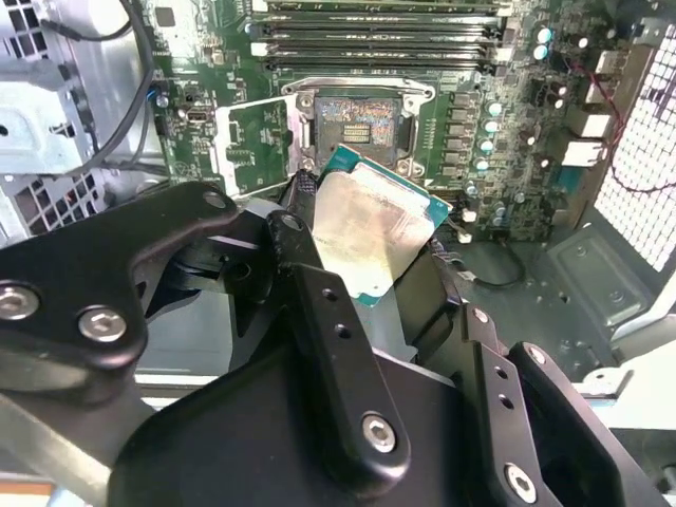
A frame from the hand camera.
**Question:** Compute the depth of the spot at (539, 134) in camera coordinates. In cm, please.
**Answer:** around 29.2 cm

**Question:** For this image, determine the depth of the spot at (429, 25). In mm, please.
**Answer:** around 255 mm

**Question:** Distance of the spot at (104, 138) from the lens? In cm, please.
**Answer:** around 31.7 cm

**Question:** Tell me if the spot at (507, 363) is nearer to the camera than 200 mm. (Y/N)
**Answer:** Y

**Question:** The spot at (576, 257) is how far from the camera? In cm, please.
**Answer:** around 27.4 cm

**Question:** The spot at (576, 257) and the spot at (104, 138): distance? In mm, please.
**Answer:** around 349 mm

